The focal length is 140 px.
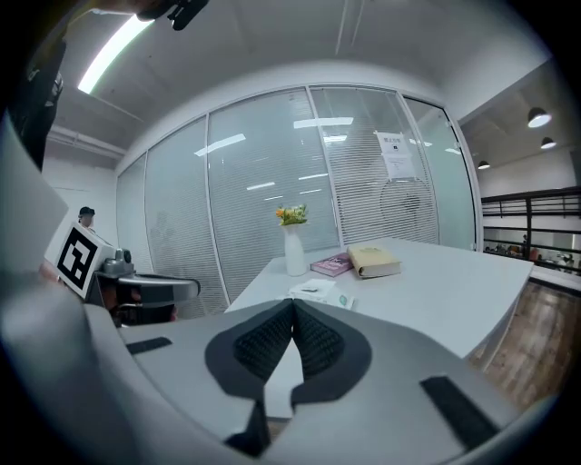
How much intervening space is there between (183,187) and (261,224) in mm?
965

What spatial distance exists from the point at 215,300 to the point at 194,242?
62.0 centimetres

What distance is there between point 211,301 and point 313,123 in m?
2.01

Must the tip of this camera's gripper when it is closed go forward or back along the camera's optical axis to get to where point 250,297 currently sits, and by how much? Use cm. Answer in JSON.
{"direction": "forward", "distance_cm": 35.3}

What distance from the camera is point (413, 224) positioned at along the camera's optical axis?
103.4 cm

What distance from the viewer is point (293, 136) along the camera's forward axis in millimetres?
1074

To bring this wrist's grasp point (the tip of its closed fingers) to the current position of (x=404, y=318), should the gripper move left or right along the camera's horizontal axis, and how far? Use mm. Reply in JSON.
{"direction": "right", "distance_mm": 241}

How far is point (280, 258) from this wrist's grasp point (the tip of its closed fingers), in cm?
94.7

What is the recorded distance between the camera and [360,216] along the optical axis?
106.2 centimetres

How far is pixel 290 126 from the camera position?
1.07 m

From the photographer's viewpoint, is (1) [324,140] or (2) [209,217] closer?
(1) [324,140]

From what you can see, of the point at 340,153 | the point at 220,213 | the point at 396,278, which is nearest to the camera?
the point at 396,278

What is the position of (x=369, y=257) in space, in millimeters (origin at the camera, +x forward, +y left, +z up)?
(488, -298, -98)

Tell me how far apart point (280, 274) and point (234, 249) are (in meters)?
0.67

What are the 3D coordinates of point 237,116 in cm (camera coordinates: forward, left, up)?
(110.4, 57.0, 118.6)

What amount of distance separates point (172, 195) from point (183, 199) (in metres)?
0.19

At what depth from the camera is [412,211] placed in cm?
102.8

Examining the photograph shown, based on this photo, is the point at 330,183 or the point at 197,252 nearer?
the point at 330,183

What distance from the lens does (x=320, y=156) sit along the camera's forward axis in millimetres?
1065

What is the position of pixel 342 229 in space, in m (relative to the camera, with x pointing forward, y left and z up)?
(1.074, -0.402, 0.024)

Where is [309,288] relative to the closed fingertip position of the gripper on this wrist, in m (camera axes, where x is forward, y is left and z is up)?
(0.250, -0.051, -0.100)

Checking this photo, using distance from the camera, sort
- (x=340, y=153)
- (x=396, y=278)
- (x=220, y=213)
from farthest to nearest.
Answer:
1. (x=220, y=213)
2. (x=340, y=153)
3. (x=396, y=278)

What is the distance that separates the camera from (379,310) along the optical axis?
10.48 inches

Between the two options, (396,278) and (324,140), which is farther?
(324,140)

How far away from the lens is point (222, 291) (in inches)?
46.72

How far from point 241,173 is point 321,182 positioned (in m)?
0.71

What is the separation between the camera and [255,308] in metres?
0.09
